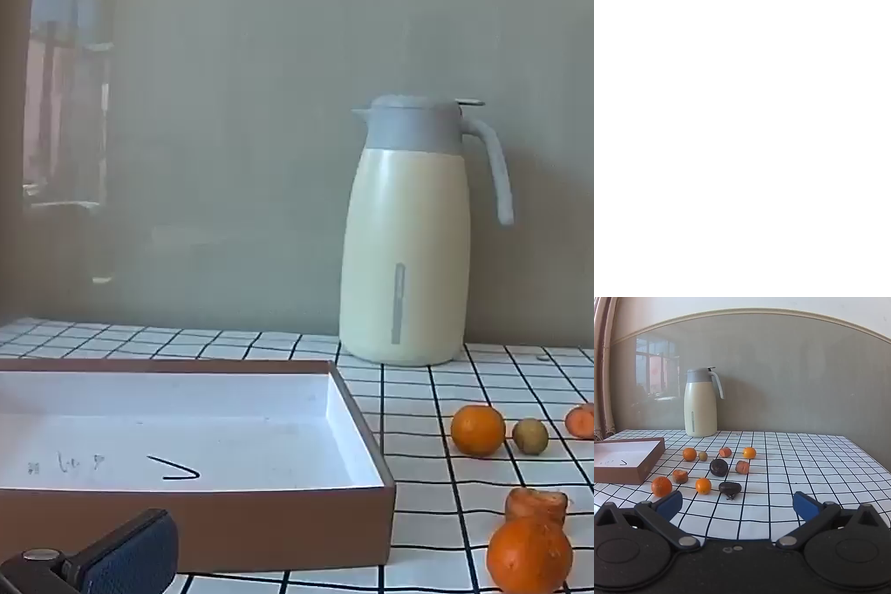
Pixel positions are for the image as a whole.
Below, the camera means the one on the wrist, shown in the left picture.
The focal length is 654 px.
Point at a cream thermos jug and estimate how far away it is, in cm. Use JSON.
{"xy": [409, 232], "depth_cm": 62.1}
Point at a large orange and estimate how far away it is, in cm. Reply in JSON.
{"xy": [527, 557], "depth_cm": 29.1}
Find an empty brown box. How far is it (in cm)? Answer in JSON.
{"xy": [107, 455], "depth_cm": 40.8}
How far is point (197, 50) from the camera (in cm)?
69.5
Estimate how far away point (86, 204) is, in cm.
73.8
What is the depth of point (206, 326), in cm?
77.8
